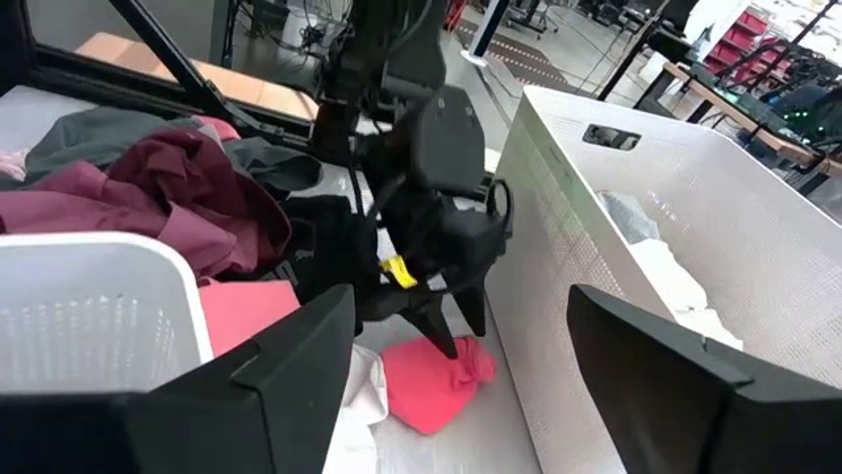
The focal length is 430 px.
So in this frame, is the white garment near (351, 453) off to the right or the left of the gripper?

Left

To move toward the white garment near (351, 453), should the gripper go up or down in the image?

Down

To bring the white garment near (351, 453) over to the pink garment near (430, 381), does the robot need to move it down or up in the image?

Up

